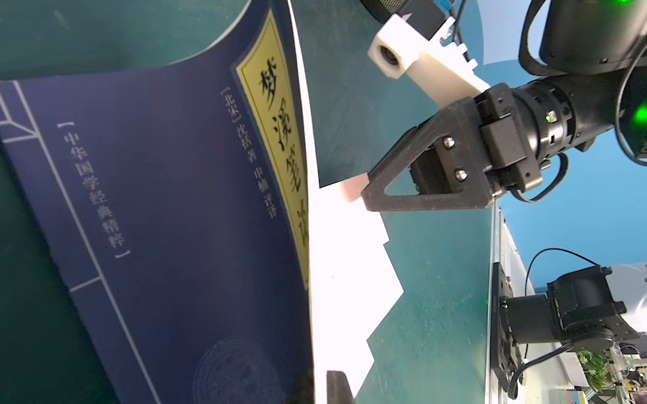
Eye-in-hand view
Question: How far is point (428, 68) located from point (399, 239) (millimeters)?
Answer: 143 mm

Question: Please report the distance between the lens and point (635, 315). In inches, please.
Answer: 15 in

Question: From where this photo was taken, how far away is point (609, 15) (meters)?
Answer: 0.17 m

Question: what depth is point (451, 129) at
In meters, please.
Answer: 0.19 m

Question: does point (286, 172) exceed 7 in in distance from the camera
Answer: No

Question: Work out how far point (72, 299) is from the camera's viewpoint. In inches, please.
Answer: 4 in

